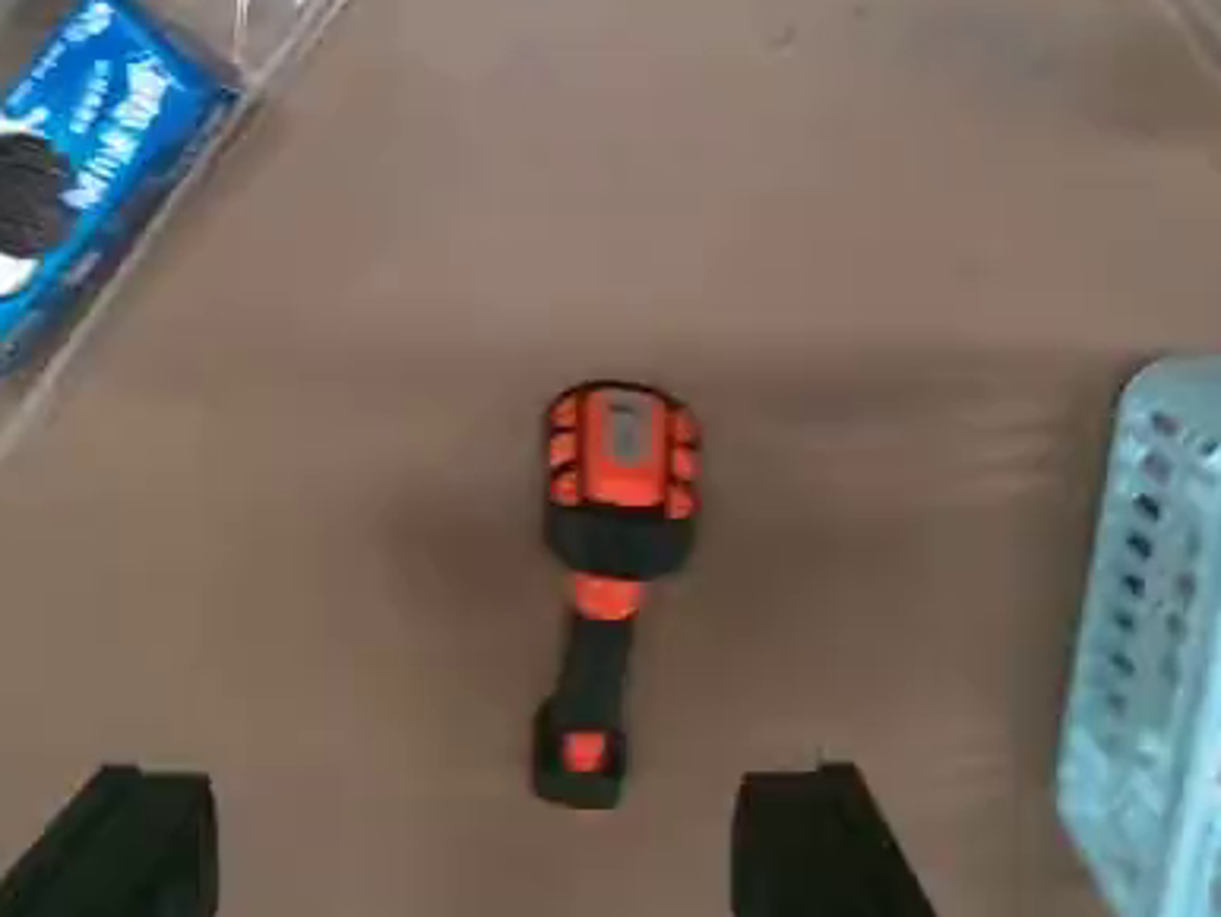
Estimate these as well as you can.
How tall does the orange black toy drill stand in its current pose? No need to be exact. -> 90 mm
